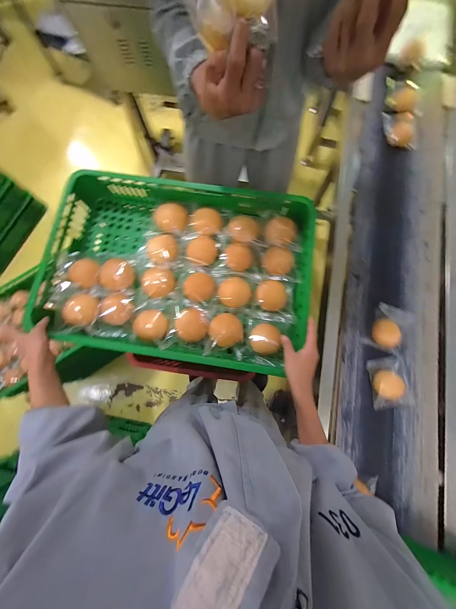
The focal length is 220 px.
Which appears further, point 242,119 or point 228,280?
point 242,119

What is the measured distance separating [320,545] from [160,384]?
140.8cm

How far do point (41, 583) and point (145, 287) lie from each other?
456 millimetres

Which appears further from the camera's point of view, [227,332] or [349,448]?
[349,448]

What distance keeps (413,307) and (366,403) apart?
1.119 ft

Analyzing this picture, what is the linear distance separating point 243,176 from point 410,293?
75.5 centimetres

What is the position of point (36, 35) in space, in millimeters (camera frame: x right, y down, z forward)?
(-1267, -1784, 1445)

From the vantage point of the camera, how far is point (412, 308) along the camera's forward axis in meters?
0.70

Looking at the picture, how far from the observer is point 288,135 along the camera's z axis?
0.70 metres

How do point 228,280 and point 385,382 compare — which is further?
point 385,382

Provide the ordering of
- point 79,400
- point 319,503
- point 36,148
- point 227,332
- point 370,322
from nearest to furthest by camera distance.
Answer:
point 319,503 → point 227,332 → point 370,322 → point 79,400 → point 36,148

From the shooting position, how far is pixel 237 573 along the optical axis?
0.09 m

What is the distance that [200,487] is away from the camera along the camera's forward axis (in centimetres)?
18.7

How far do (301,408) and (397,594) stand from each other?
228 mm

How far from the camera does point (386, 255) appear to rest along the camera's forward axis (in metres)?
0.76

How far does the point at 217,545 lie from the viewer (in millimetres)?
101

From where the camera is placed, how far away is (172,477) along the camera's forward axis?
22.5cm

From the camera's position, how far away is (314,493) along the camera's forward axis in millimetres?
226

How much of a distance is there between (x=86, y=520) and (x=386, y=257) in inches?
37.12

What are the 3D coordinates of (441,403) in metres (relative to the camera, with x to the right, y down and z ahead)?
(0.640, 0.296, 0.654)

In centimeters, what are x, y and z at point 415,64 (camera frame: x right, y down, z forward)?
(73.1, -93.3, 84.8)

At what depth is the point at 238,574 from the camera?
3.53 inches

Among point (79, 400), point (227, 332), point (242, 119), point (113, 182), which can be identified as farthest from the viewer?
point (79, 400)
